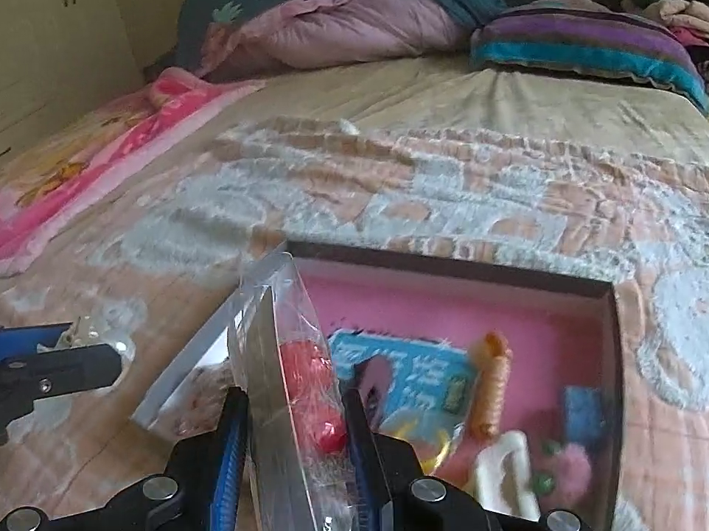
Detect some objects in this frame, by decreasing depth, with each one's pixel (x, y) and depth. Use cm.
1. orange spiral toy: [492, 356]; 29.1 cm
2. small blue box: [585, 424]; 22.0 cm
3. white plastic object: [489, 474]; 21.4 cm
4. pink pom-pom toy: [562, 478]; 19.6 cm

